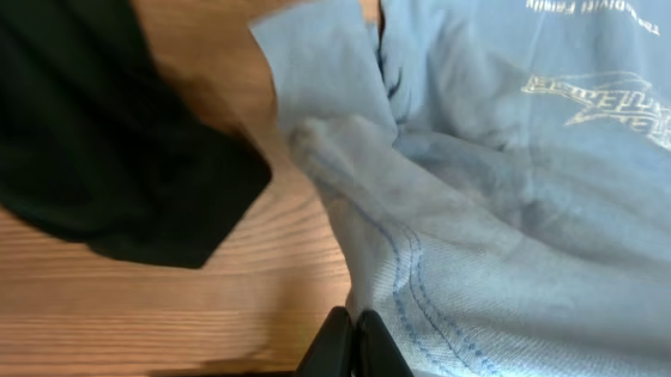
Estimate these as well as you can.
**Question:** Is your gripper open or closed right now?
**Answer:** Closed, or nearly so

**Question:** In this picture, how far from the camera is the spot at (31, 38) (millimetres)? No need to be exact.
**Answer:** Roughly 240 mm from the viewpoint.

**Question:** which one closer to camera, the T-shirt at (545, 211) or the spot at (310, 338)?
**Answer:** The T-shirt at (545, 211) is the nearer one.

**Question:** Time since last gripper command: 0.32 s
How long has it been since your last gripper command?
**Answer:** It has been 0.32 s since my last gripper command.

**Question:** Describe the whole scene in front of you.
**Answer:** A light blue-grey garment with printed lettering and visible stitching is spread over a brown wooden surface, filling much of the right side. A dark piece of cloth lies on the left. The dark tips of my gripper are at the bottom edge, next to the blue-grey fabric.

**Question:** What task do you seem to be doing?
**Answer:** I seem to be handling or folding a garment on a wooden surface.

